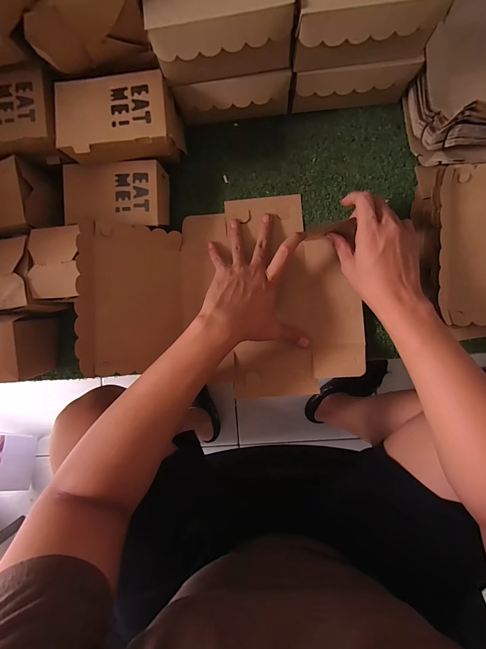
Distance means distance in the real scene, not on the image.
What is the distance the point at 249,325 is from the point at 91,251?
0.234 metres

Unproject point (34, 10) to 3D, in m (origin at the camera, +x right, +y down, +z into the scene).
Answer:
(-0.222, -0.334, 0.319)

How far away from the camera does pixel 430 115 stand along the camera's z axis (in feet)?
1.348

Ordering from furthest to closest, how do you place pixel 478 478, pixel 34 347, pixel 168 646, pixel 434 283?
pixel 34 347, pixel 434 283, pixel 478 478, pixel 168 646

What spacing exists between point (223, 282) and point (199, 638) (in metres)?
0.332

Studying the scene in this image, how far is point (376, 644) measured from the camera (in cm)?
21.4

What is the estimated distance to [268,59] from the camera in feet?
1.220

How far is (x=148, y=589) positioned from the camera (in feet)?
1.455

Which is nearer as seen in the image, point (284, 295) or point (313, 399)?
point (284, 295)

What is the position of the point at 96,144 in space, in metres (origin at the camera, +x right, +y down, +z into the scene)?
(-0.187, -0.230, 0.381)

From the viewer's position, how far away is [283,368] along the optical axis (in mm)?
438

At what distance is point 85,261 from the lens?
0.393 m

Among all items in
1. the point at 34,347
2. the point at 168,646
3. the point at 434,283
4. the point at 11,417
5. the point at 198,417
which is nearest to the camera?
the point at 168,646

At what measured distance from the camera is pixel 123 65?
0.399 m

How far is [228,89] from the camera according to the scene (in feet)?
1.349

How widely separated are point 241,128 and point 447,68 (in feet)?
0.982

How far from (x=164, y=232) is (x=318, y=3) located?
0.314 m

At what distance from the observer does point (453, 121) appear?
402mm

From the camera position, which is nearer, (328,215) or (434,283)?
(434,283)

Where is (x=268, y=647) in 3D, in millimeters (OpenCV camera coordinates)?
(18, 226, 210)

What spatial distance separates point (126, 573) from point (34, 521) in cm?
22.6

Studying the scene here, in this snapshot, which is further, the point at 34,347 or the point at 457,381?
the point at 34,347

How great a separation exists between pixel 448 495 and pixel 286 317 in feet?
0.997
